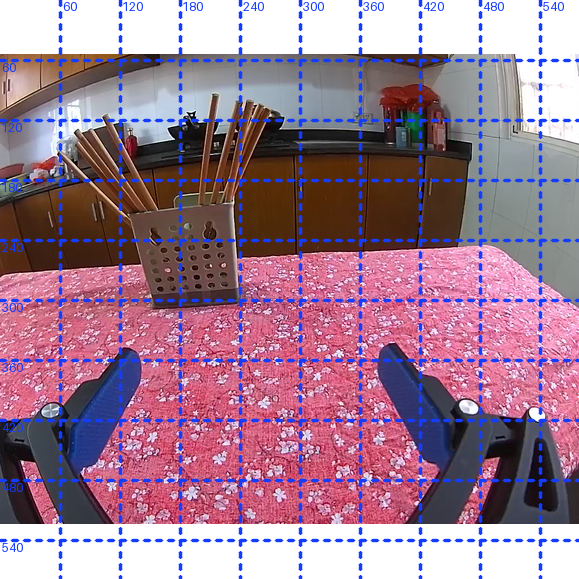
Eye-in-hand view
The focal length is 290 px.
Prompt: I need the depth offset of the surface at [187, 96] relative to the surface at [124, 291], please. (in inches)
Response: 44.3

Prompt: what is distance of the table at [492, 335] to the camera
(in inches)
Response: 11.8

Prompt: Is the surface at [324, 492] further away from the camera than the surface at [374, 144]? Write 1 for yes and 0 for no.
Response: 0

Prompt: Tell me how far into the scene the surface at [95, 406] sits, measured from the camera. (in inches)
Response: 2.7

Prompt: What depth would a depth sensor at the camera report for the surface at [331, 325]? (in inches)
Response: 13.5

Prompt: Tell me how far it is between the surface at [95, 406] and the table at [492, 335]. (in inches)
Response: 15.7

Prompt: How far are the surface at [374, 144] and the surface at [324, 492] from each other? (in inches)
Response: 73.2

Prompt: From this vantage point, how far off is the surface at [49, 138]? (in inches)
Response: 56.4

